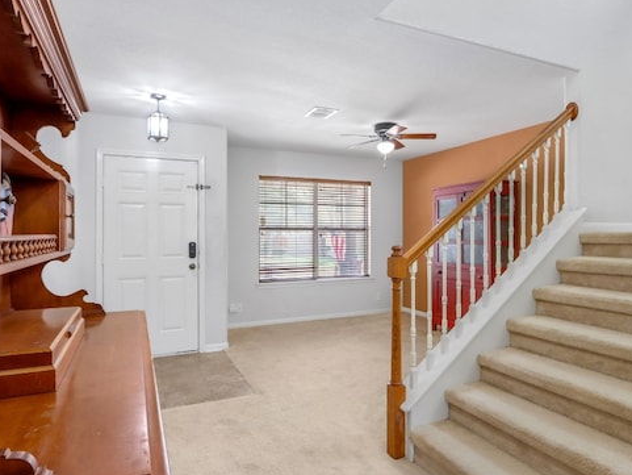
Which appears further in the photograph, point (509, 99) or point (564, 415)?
point (509, 99)

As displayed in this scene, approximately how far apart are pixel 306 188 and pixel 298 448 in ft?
12.7

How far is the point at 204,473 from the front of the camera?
2.25 metres

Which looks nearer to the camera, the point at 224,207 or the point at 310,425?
the point at 310,425

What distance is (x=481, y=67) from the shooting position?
9.19 feet

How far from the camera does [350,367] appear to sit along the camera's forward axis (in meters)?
3.85

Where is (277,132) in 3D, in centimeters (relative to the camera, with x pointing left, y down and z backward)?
(41, -115, -460)

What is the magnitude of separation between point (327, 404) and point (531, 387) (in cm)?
144

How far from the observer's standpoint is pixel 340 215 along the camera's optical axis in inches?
240

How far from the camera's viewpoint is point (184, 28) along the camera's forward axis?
7.46 feet

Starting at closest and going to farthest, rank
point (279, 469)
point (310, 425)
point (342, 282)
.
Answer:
point (279, 469)
point (310, 425)
point (342, 282)

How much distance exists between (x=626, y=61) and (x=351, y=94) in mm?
2053

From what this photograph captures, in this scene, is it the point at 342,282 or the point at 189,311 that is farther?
the point at 342,282

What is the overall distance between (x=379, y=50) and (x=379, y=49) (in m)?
0.02

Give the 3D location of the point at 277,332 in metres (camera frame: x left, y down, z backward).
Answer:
(0.47, 1.16, -5.20)

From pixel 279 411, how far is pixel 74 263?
7.44ft

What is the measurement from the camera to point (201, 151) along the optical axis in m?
4.36

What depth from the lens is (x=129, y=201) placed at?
13.5ft

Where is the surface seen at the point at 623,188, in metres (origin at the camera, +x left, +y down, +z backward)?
(-2.25, -0.36, -3.04)

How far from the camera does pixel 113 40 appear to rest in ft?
7.93

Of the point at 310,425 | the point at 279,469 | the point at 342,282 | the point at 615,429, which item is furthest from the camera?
the point at 342,282

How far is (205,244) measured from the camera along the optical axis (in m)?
4.43

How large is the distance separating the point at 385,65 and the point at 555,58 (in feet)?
3.79
